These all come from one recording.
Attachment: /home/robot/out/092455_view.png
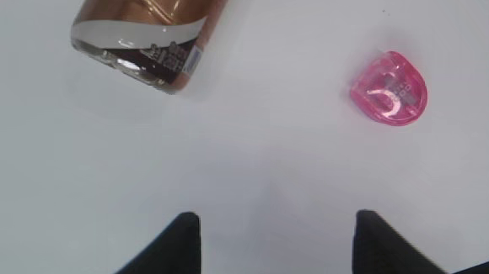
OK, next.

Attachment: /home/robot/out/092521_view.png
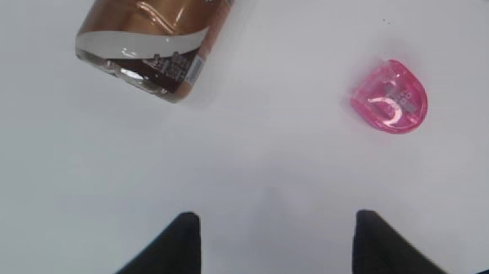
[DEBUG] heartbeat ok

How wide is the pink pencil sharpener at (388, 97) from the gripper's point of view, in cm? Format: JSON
{"answer_cm": 4.2}

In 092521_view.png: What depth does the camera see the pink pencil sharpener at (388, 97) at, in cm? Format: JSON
{"answer_cm": 24.2}

